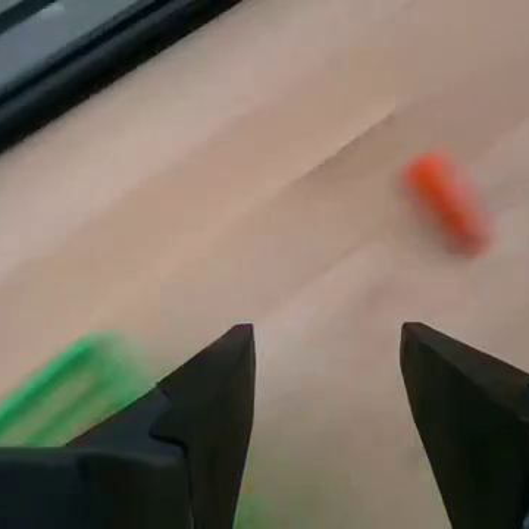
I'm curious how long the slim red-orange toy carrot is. About 5.5 centimetres.
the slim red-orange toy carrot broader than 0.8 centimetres Yep.
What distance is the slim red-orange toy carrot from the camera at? About 23.1 centimetres.
